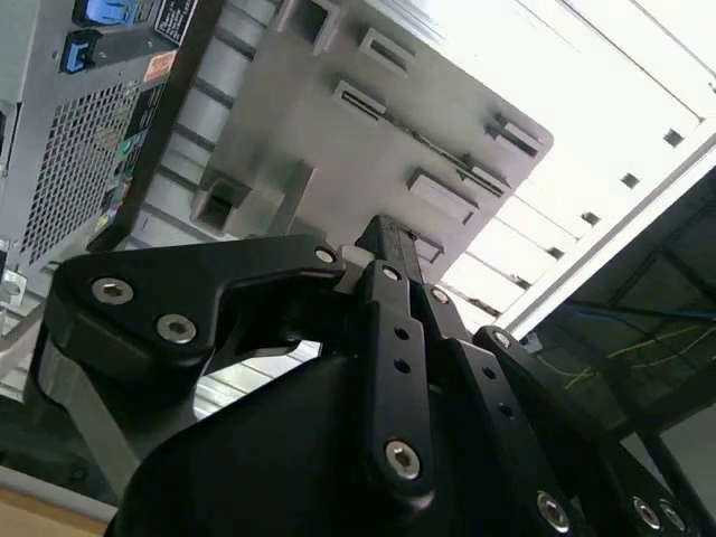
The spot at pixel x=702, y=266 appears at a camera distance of 1241 millimetres.
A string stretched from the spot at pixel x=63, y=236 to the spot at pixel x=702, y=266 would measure 1510 millimetres.
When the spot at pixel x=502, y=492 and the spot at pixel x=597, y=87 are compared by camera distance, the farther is the spot at pixel x=597, y=87.
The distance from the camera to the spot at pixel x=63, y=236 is 284 millimetres.
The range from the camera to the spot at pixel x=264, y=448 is 66 millimetres.
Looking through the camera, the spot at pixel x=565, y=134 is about 331 millimetres away.
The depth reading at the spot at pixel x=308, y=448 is 69 millimetres.
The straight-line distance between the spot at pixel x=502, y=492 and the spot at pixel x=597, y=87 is 329 millimetres.
